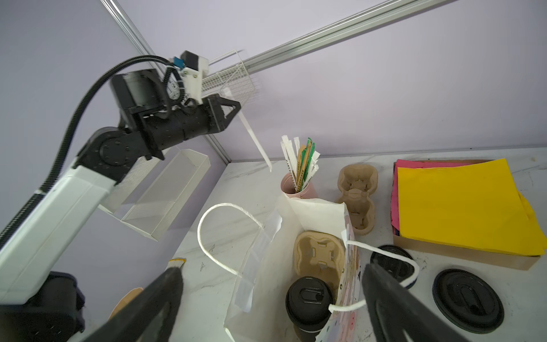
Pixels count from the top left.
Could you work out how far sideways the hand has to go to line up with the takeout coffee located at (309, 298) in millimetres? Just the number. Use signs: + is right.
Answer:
72
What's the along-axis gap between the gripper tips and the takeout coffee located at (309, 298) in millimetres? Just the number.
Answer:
141
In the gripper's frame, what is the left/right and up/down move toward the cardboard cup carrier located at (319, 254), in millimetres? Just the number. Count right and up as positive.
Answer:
[114, -272]
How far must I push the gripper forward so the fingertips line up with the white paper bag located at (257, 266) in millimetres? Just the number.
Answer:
155
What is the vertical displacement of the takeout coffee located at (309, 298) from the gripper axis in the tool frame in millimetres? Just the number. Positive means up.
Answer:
-261
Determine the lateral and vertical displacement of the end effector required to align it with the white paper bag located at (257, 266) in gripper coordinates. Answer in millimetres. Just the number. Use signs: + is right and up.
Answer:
[-18, -199]
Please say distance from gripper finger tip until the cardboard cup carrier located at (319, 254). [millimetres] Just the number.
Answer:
379
